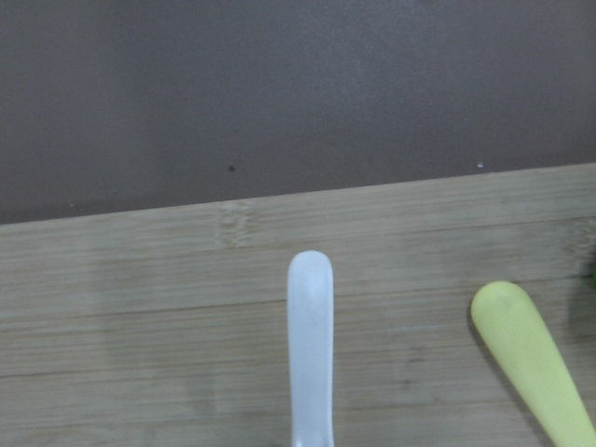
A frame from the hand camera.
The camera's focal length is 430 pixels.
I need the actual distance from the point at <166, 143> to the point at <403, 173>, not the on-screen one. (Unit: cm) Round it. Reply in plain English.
As the crow flies, the point at <166, 143> to the point at <403, 173> is 10 centimeters.
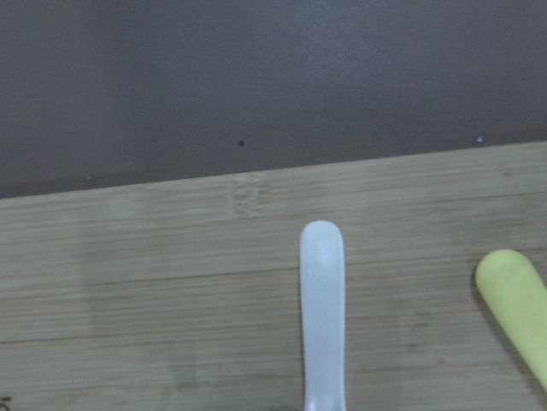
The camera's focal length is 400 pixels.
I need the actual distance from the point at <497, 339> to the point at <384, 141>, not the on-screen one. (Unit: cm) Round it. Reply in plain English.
As the crow flies, the point at <497, 339> to the point at <384, 141> is 9 centimeters.
